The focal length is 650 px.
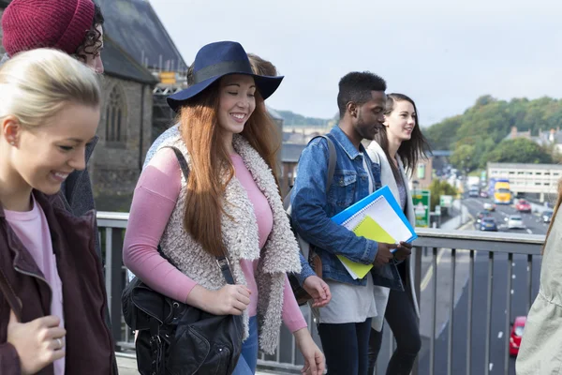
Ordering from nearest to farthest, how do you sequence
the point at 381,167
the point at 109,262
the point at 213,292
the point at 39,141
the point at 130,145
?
1. the point at 39,141
2. the point at 213,292
3. the point at 381,167
4. the point at 109,262
5. the point at 130,145

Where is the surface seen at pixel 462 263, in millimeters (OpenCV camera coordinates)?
(16580, 6983, 59312)

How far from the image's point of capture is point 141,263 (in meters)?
1.90

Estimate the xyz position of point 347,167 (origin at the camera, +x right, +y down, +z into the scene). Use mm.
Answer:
(304, -93, 2982)

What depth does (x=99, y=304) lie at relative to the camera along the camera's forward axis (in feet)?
4.65

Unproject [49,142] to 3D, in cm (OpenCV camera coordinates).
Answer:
(-44, -8, 124)

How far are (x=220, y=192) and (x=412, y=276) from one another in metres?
2.01

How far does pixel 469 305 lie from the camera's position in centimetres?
383

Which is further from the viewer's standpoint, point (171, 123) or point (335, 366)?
point (335, 366)

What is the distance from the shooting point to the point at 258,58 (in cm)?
273

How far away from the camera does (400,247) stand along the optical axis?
9.88 ft

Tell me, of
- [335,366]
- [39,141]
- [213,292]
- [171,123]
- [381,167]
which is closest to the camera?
[39,141]

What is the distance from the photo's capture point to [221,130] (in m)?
2.14

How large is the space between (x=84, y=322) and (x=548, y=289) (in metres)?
1.40

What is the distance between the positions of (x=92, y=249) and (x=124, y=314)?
0.60m

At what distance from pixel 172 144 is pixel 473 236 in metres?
2.22

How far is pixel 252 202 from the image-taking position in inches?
83.0

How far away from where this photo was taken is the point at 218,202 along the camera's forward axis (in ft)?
6.40

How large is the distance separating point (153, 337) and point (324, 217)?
1.14 m

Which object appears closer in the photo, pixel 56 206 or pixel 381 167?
pixel 56 206

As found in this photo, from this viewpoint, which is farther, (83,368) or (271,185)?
(271,185)

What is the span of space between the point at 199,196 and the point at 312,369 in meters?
0.76

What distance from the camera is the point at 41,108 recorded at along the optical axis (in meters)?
1.22
